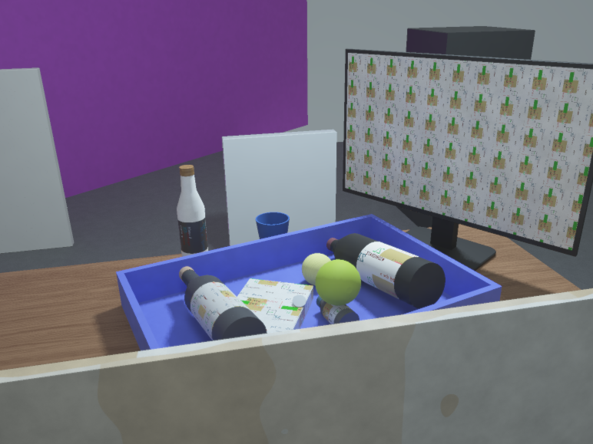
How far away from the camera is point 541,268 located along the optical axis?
116.7cm

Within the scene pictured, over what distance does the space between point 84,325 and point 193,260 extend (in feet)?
0.773

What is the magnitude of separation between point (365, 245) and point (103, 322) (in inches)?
20.75

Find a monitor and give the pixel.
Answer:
(475, 145)

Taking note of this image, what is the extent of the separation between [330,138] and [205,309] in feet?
7.195

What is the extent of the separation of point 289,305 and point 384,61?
1.974ft

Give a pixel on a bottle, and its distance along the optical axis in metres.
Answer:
(218, 307), 0.832 metres

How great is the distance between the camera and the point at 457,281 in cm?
103.1

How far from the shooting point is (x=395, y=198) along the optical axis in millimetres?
1287

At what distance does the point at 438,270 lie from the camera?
0.955 meters

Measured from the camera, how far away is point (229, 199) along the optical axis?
9.654ft

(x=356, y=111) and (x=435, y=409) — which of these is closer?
(x=435, y=409)

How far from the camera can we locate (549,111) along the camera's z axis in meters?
0.983

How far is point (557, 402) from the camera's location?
2.208 feet

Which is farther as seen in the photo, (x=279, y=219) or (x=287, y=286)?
(x=279, y=219)

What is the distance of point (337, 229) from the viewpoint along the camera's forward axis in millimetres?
1225

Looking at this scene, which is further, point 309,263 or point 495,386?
point 309,263

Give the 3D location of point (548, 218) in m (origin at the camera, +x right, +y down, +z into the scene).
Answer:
(0.498, -0.006, 1.043)

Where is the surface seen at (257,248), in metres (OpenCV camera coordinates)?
(-0.084, 0.056, 1.139)
